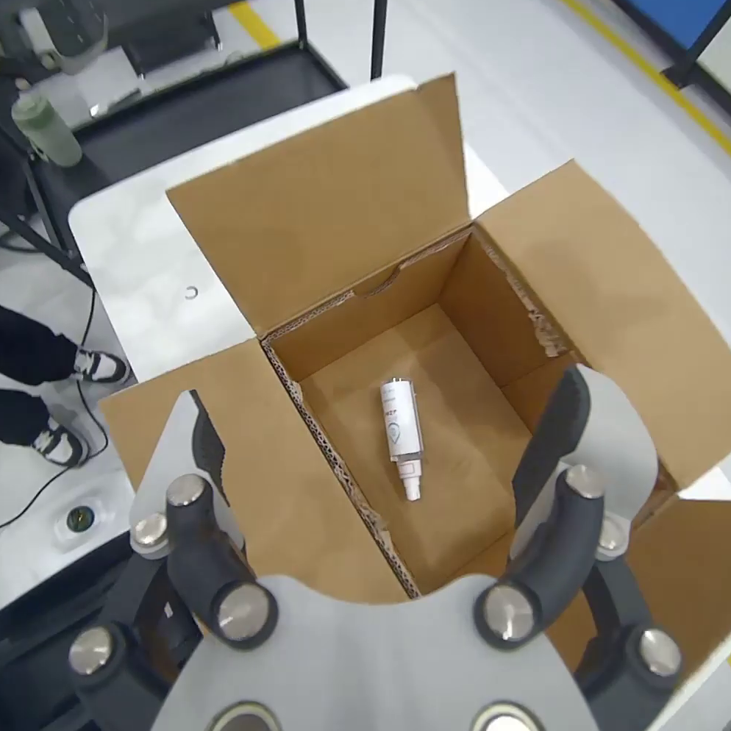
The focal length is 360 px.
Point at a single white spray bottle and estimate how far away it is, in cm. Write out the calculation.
Pixel: (400, 426)
Edges: (395, 377), (413, 501)
Apparent size = √((413 - 395)² + (501 - 377)²) = 125 px
Actual size ≈ 13.6 cm
Distance = focal length · actual size / apparent size = 360 · 13.6 / 125 = 39.2 cm
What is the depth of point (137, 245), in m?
0.485
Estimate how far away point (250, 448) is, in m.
0.264
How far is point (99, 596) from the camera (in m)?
0.621
